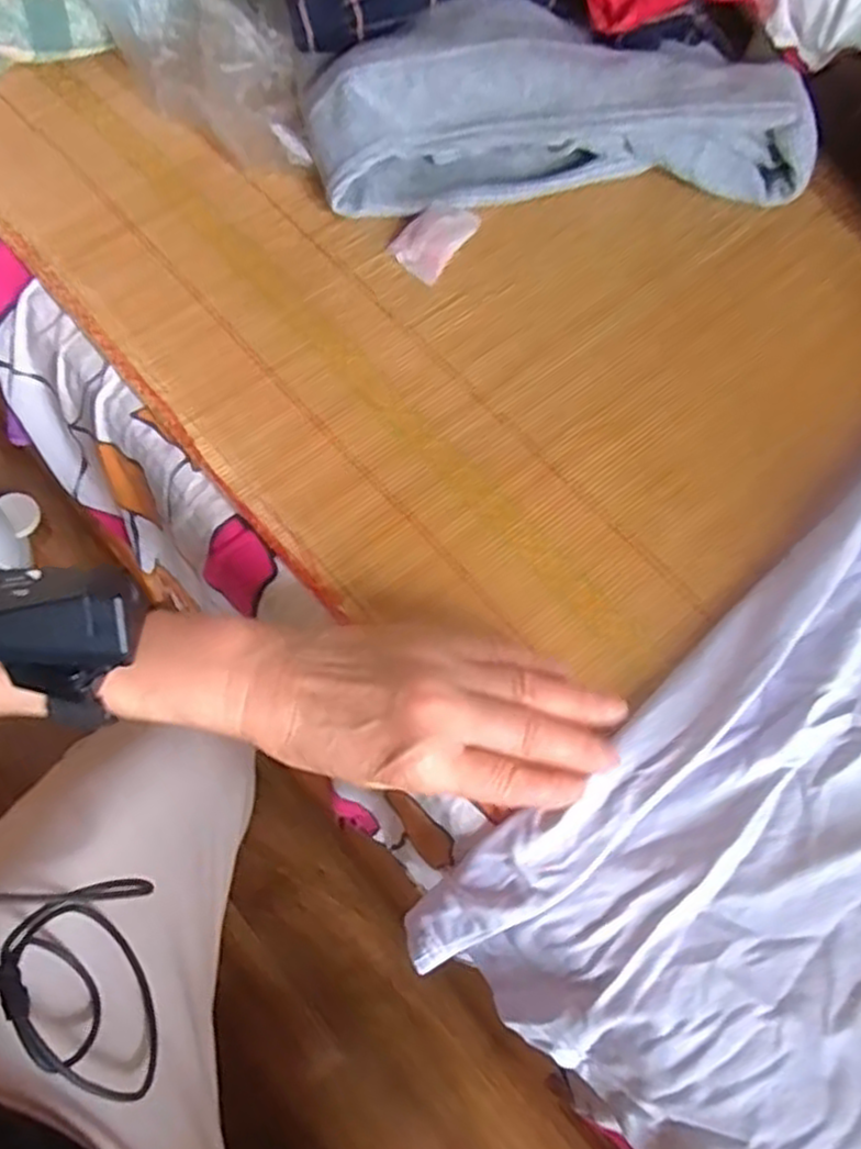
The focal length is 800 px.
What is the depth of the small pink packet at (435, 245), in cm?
48.7
